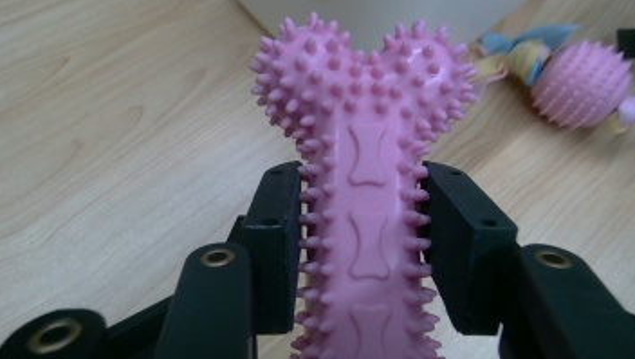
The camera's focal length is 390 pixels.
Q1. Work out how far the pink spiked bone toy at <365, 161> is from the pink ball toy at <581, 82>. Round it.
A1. 9 inches

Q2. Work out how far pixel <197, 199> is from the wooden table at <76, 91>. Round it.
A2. 4 inches

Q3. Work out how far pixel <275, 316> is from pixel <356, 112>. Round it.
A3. 2 inches

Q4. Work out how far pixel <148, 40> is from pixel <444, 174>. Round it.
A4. 10 inches

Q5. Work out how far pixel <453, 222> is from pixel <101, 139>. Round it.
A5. 9 inches

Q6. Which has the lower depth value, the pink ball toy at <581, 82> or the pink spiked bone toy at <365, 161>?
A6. The pink spiked bone toy

